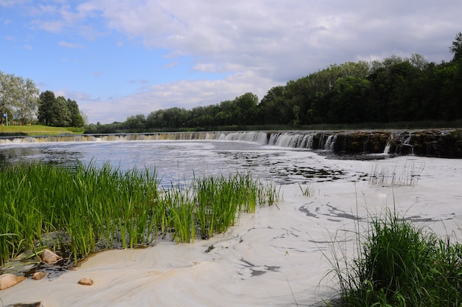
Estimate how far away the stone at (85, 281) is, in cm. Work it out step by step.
Opposite edges: (78, 280), (93, 282)
Physical size ≈ 15.9 cm
Apparent size = √((93 − 78)² + (282 − 280)²) = 15 px
Focal length ≈ 340 px
Distance = focal length × physical size / apparent size = 340 × 15.9 / 15 = 360.4 cm
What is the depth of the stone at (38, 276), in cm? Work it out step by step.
Opposite edges: (32, 275), (45, 275)
Physical size ≈ 14.9 cm
Apparent size = 45 − 32 = 13 px
Distance = focal length × physical size / apparent size = 340 × 14.9 / 13 = 389.7 cm
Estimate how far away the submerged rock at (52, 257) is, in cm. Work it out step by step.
Opposite edges: (43, 249), (60, 260)
Physical size ≈ 24.5 cm
Apparent size = √((60 − 43)² + (260 − 249)²) = 20 px
Distance = focal length × physical size / apparent size = 340 × 24.5 / 20 = 416.5 cm
